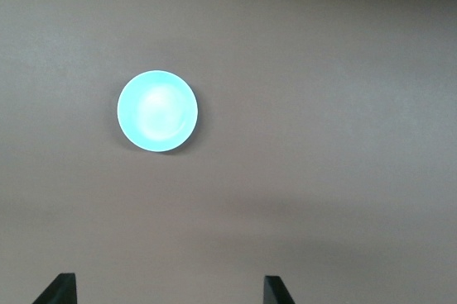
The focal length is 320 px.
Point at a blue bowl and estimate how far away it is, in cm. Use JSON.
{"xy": [156, 111], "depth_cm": 51.4}
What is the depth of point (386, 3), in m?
0.505
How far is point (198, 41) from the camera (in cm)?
50.9
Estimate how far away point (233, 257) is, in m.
0.561
